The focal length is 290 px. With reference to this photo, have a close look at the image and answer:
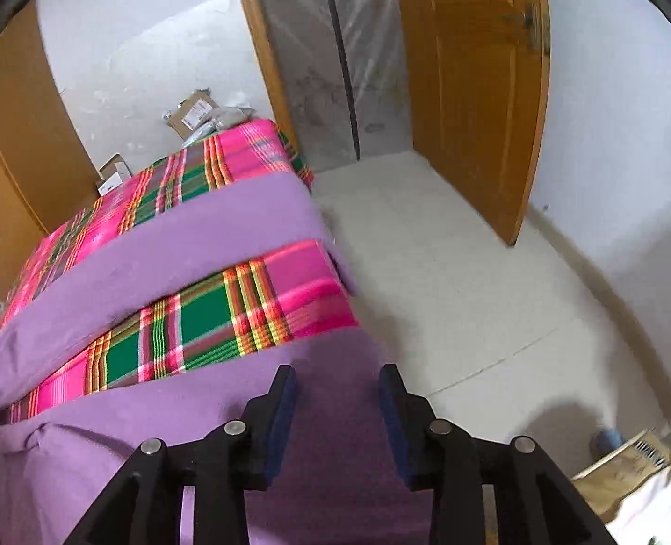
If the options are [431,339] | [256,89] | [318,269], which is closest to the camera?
[318,269]

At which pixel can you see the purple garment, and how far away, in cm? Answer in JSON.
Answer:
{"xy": [323, 493], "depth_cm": 8.7}

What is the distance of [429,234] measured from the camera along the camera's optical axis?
121.8 cm

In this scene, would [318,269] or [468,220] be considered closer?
[318,269]

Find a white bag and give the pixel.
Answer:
(645, 507)

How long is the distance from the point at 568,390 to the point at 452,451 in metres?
0.979

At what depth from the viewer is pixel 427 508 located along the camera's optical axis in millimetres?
77

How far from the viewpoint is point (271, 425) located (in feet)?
0.249

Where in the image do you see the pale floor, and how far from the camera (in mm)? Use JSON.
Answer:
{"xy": [458, 297], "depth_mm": 974}

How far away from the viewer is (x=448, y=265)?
1080 millimetres

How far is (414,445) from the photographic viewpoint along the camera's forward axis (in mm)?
67

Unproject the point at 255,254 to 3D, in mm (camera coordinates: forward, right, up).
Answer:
(197, -57, 13)

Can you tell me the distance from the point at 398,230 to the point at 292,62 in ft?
3.554

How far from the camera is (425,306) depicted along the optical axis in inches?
38.43

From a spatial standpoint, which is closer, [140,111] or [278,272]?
[278,272]

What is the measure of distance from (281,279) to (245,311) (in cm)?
3.0

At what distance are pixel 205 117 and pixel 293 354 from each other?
1.189 meters

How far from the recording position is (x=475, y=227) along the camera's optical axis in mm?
1199

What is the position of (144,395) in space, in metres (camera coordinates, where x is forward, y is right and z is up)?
(0.125, -0.109, -0.067)

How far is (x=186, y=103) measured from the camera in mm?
938

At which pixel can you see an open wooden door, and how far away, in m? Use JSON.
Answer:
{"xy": [472, 86], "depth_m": 0.906}
